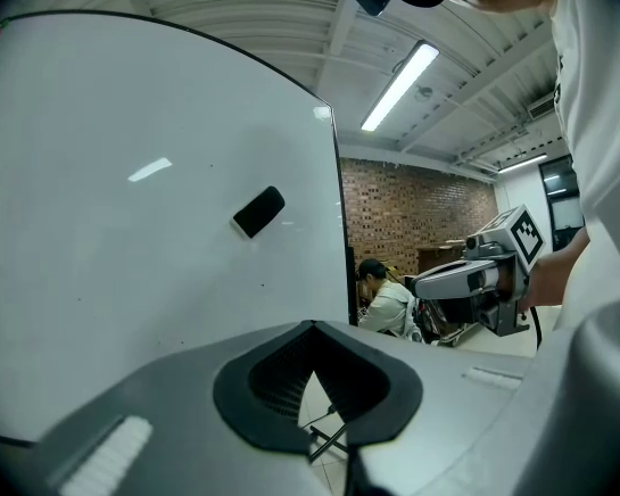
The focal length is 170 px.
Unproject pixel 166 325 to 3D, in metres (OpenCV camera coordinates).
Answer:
(-0.219, 0.122, 0.207)

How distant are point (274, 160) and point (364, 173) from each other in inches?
99.66

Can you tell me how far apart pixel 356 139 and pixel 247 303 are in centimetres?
298.7

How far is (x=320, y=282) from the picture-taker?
1.491ft

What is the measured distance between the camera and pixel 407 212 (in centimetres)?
261.3

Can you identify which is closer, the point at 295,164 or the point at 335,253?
the point at 295,164

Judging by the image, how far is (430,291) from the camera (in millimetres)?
174

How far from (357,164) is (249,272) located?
8.908 feet

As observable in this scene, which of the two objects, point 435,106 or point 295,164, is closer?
point 295,164

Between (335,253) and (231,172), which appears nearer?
(231,172)

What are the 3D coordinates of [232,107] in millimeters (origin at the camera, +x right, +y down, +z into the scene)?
(-173, -309, 293)

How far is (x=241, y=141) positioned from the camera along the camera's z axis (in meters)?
0.31

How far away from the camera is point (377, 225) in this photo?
250.1 cm

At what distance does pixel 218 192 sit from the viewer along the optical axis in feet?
0.91

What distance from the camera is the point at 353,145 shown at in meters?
2.48

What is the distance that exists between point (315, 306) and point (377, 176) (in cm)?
269.9

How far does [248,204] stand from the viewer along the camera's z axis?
31.6 centimetres

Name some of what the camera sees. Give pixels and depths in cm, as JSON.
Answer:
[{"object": "eraser", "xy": [256, 211], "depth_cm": 32.7}]
